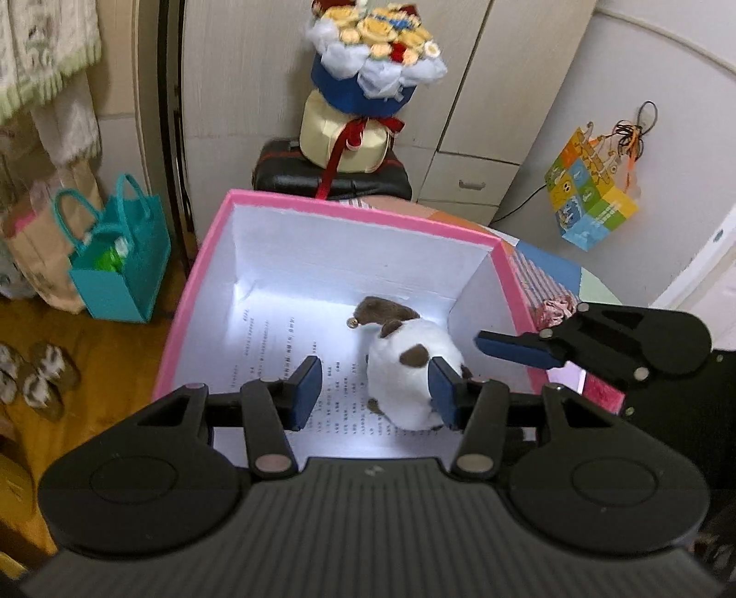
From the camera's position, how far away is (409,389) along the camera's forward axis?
0.665 feet

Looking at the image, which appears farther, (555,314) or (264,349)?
(555,314)

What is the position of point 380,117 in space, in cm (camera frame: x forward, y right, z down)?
(60.5, 1.8, -32.0)

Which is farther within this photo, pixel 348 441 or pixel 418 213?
pixel 418 213

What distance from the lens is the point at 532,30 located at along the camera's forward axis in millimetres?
656

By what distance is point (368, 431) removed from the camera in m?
0.238

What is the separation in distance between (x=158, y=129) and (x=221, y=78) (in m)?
0.350

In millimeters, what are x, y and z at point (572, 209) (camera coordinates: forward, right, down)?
(716, 488, -184)

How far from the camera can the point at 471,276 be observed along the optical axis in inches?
10.85

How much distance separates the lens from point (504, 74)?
0.765 meters

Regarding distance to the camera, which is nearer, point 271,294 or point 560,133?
point 271,294

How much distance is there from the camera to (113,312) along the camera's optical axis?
2.168 ft

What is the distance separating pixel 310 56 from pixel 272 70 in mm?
93

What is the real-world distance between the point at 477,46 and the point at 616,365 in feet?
2.866

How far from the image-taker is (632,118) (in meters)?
0.611

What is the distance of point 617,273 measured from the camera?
69.4 centimetres

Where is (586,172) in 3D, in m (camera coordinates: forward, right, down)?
(0.680, 0.522, -0.273)

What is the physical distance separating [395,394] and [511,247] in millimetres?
337

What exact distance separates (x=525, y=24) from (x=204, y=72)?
814mm

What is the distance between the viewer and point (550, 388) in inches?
3.53

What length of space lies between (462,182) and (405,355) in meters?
0.970

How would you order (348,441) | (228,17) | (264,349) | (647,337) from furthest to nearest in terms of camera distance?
1. (228,17)
2. (264,349)
3. (348,441)
4. (647,337)

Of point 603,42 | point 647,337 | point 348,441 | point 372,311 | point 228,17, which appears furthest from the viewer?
point 603,42
